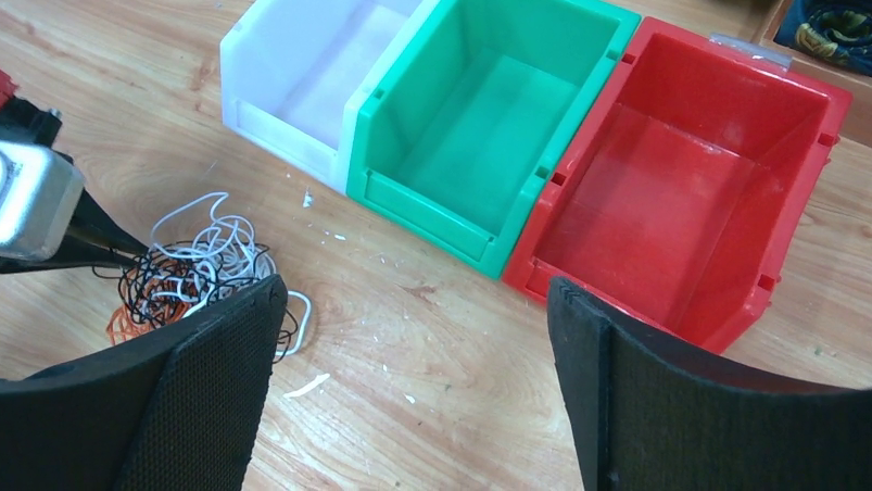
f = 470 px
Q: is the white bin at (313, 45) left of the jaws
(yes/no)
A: Yes
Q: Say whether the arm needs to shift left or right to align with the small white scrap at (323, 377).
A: Left
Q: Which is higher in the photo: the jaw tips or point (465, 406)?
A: The jaw tips
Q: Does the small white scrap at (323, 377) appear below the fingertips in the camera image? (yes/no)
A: Yes
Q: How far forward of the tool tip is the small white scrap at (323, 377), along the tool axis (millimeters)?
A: 46 millimeters
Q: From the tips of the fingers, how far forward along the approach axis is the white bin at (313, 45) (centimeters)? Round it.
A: 28 centimeters
